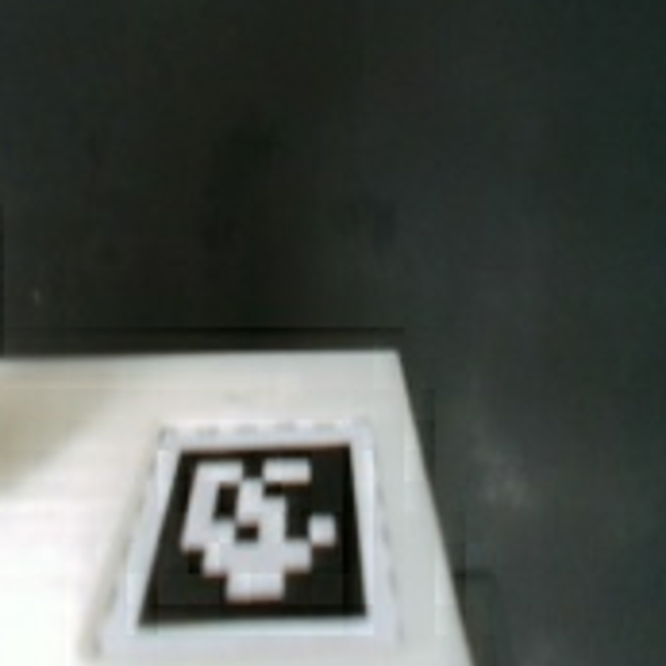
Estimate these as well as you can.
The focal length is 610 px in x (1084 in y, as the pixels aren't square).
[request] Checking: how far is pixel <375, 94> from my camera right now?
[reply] Roughly 0.124 meters.
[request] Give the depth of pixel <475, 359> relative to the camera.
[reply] Roughly 0.136 meters.
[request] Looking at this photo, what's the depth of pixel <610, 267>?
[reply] Roughly 0.133 meters.
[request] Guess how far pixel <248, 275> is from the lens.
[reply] Roughly 0.131 meters.
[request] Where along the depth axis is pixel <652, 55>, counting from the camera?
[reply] Roughly 0.124 meters.
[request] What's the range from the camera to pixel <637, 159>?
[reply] Roughly 0.128 meters.
